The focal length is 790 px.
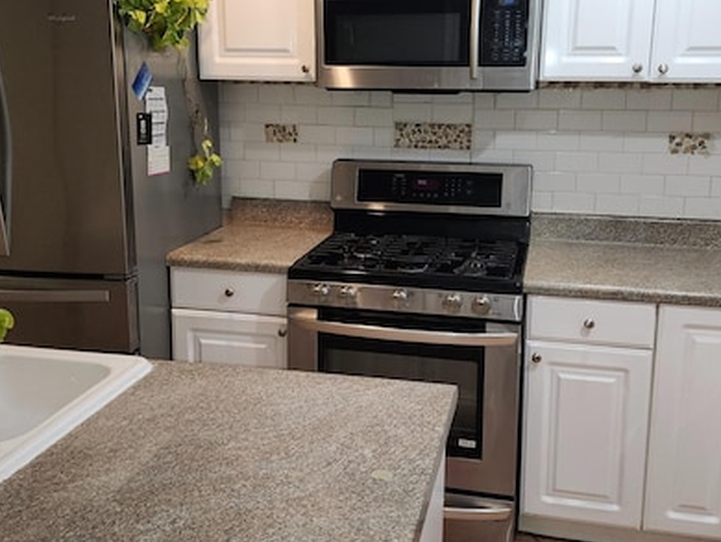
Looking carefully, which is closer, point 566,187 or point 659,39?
point 659,39

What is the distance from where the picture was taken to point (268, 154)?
3.10 metres

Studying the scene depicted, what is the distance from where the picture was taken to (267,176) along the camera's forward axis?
3.12 m

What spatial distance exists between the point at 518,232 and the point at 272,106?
3.48 feet

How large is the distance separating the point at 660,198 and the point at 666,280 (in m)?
0.53

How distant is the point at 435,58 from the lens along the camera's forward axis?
8.19 ft

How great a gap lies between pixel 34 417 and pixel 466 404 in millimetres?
1373

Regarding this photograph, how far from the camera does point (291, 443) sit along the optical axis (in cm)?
127

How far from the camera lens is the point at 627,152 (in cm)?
279

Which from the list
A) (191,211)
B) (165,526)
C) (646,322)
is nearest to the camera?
(165,526)

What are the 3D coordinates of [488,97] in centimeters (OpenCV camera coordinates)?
(47, -63, 285)

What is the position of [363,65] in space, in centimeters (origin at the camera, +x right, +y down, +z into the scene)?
(1, -67, 256)

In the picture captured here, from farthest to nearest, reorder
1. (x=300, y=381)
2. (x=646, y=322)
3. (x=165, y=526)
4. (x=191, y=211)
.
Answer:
(x=191, y=211) → (x=646, y=322) → (x=300, y=381) → (x=165, y=526)

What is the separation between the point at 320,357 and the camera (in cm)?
255

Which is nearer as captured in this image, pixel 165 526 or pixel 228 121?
pixel 165 526

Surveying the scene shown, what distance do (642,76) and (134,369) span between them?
5.87ft

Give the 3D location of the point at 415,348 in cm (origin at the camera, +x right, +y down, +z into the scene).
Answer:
(17, 24, 248)

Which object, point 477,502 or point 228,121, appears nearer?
point 477,502

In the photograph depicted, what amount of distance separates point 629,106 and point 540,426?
3.79 ft

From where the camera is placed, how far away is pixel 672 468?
96.0 inches

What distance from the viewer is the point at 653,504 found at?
2.49 m

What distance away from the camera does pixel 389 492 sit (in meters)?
1.13

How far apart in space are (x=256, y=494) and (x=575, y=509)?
1720mm
